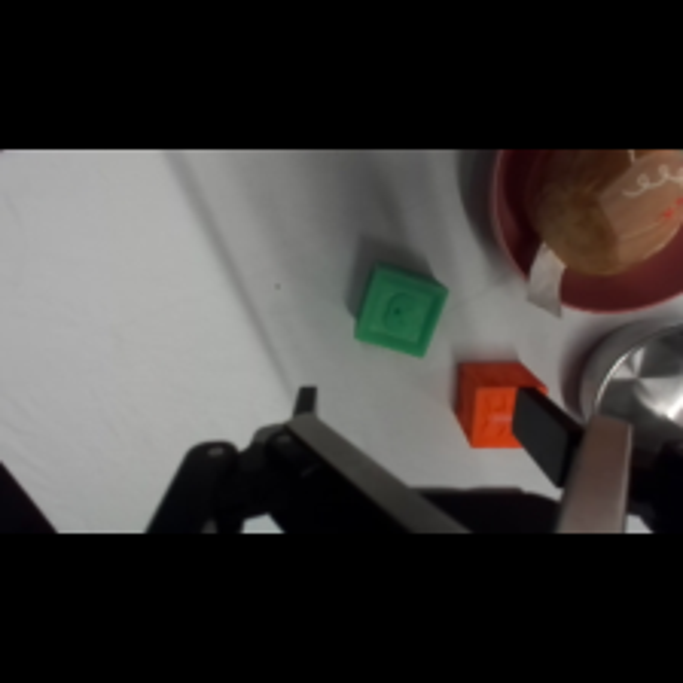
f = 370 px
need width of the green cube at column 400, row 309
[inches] 2.3 inches
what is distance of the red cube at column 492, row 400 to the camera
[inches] 11.5 inches
